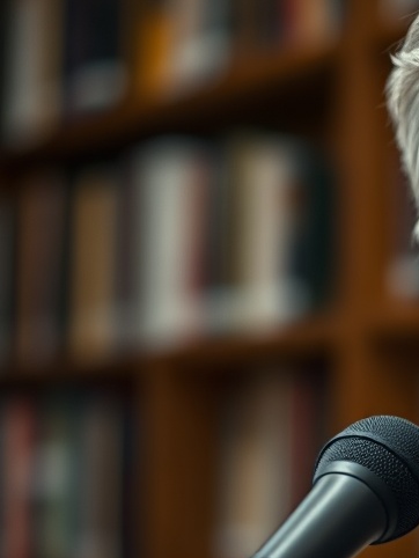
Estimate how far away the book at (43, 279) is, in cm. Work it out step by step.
Edges: (39, 173), (38, 364)
Actual span: about 12.2 cm
Apparent span = sqrt((39 - 38)^2 + (364 - 173)^2) = 191 px
Focal length: about 4170 px
Depth = focal length * actual span / apparent span = 4170 * 12.2 / 191 = 266.4 cm
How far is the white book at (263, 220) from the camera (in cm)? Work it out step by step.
Edges: (260, 134), (267, 330)
Actual span: about 11.0 cm
Apparent span = sqrt((267 - 260)^2 + (330 - 134)^2) = 196 px
Depth = focal length * actual span / apparent span = 4170 * 11.0 / 196 = 234.0 cm
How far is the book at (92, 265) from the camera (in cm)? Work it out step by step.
Edges: (95, 171), (92, 359)
Actual span: about 11.6 cm
Apparent span = sqrt((95 - 92)^2 + (359 - 171)^2) = 188 px
Depth = focal length * actual span / apparent span = 4170 * 11.6 / 188 = 257.3 cm
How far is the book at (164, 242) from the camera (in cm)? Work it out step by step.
Edges: (168, 138), (168, 345)
Actual span: about 12.0 cm
Apparent span = 345 - 138 = 207 px
Depth = focal length * actual span / apparent span = 4170 * 12.0 / 207 = 241.7 cm
